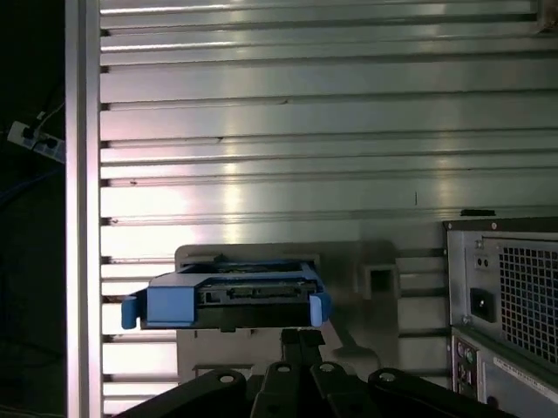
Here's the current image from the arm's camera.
Of the two, the point at 254,20 and the disk at pixel 231,297, which is closest to the camera?
The disk at pixel 231,297.

Check whether the distance from the camera to the point at 287,20 is below 63 centimetres.
Yes.

What is the depth value of the point at 50,259? Don't use digits.
One hundred fifteen centimetres.

Which one is less deep in the scene, the point at 238,120 or the point at 219,315?
The point at 219,315.

what depth is the point at 513,209 at
Don't use digits.
Thirty-four centimetres.

Quick one: depth of the point at 106,222? Don't use digits.
Thirty-six centimetres.

Measure the straight-line distance from the point at 287,20 to the point at 219,315. Don't use digits.
Thirty-one centimetres.

